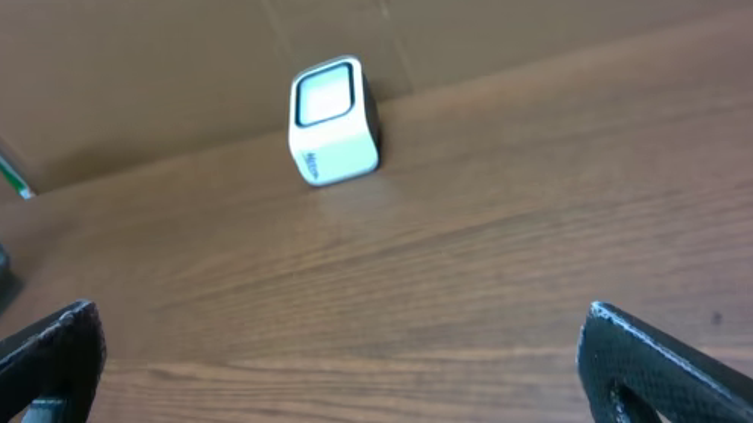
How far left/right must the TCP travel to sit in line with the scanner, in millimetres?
left 7 mm
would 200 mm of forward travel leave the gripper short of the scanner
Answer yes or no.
yes
